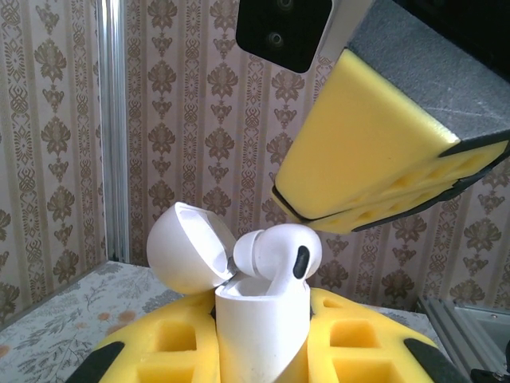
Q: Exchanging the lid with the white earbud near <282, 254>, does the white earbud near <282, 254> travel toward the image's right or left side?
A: left
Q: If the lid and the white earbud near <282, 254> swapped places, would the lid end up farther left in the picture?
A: no
